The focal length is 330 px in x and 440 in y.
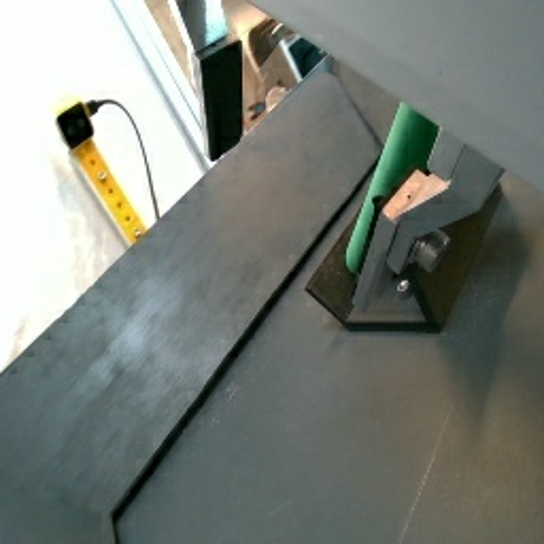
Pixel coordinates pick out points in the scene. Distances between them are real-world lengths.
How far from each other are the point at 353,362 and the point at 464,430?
3.57 inches

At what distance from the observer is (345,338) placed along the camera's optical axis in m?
0.263

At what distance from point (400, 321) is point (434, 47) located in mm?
177

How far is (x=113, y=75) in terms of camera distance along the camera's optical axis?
1.791ft

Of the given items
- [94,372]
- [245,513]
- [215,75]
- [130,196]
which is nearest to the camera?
[215,75]

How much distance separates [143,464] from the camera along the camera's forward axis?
32.4cm

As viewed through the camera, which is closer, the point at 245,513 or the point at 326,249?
the point at 245,513

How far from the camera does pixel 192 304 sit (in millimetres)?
407

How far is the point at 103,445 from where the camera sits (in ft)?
1.096

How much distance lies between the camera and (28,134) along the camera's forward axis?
0.489 m

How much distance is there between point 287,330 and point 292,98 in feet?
1.272

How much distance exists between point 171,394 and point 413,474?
0.871ft

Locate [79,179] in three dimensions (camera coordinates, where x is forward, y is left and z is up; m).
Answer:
(0.520, 0.293, 0.112)

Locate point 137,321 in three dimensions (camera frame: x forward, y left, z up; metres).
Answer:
(0.400, 0.155, -0.043)

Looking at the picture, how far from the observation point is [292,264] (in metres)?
0.428

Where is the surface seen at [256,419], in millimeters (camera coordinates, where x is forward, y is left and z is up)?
(271, 8, -89)

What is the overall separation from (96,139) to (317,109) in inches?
14.67

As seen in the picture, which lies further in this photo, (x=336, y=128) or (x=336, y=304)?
(x=336, y=128)

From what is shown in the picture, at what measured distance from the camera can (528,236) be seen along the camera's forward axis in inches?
8.06

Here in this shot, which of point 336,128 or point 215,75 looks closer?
point 215,75

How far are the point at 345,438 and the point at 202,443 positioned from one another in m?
0.154

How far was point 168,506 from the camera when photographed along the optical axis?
0.268 m

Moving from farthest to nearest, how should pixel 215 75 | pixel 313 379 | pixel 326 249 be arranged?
pixel 326 249, pixel 313 379, pixel 215 75
